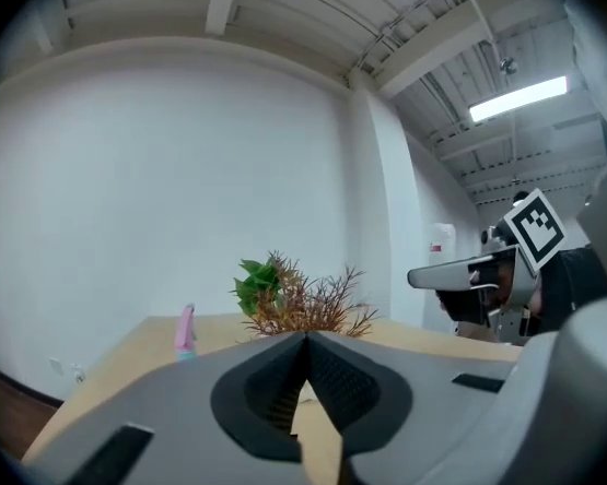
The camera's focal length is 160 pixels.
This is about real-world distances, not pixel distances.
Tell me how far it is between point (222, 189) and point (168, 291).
23.0 inches
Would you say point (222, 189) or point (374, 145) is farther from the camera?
point (374, 145)
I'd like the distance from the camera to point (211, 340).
18.4 inches
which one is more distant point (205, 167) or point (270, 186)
point (270, 186)
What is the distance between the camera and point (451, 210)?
99.8 inches
